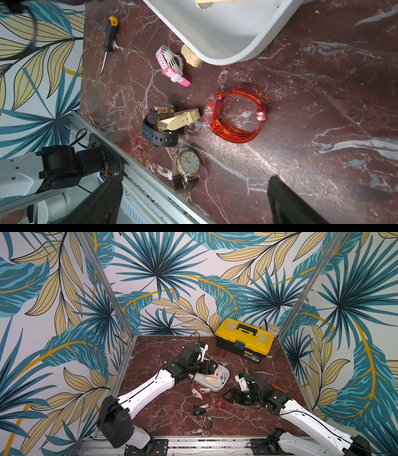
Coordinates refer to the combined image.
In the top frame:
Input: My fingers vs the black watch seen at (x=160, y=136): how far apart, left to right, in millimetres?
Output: My estimate is 49 mm left.
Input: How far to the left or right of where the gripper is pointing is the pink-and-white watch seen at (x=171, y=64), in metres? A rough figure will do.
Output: Around 0.03 m left.
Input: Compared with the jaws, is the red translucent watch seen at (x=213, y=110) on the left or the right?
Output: I'd say right.
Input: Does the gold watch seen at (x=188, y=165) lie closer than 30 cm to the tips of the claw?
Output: Yep
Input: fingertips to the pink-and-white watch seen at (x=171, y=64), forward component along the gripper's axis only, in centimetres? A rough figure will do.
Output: That'd be 19 cm.
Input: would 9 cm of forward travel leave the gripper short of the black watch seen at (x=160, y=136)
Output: Yep
